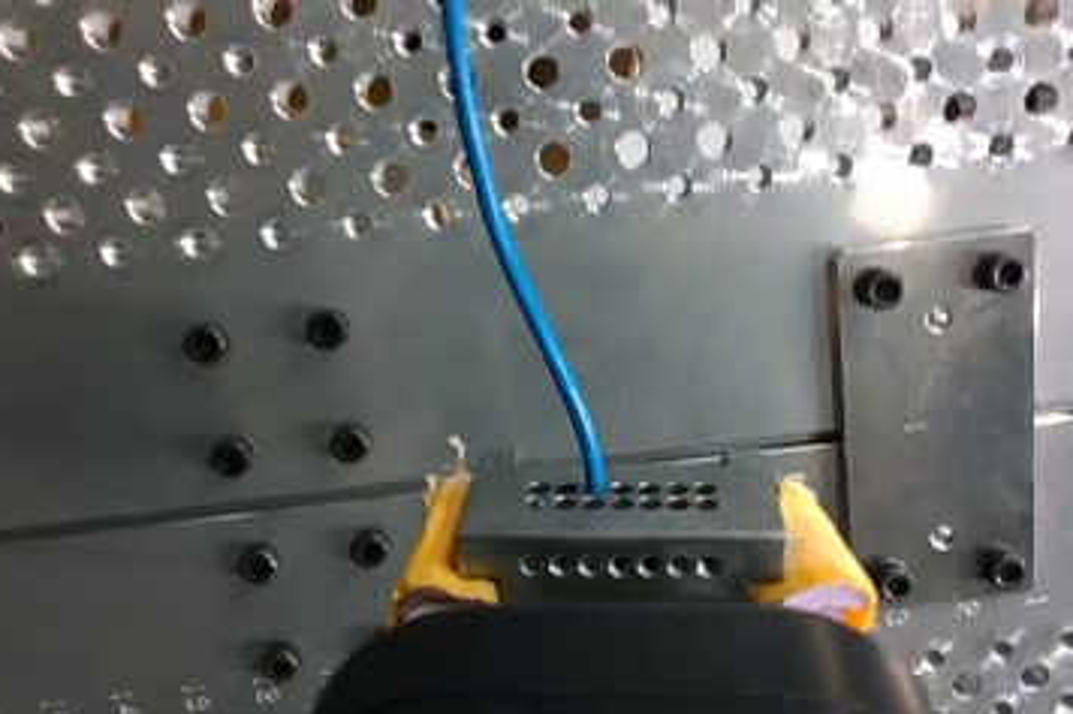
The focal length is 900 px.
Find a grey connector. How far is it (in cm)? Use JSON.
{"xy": [625, 528], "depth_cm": 10.9}
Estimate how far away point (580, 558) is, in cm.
10.9
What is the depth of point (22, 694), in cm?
25.5
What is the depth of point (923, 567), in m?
0.251
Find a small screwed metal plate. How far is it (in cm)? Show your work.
Pixel: (935, 408)
Edge pixels: (929, 239), (929, 601)
Apparent size = 601 - 239 = 362 px
Actual size ≈ 10.0 cm
Distance from the camera = focal length × actual size / apparent size = 900 × 10.0 / 362 = 24.9 cm
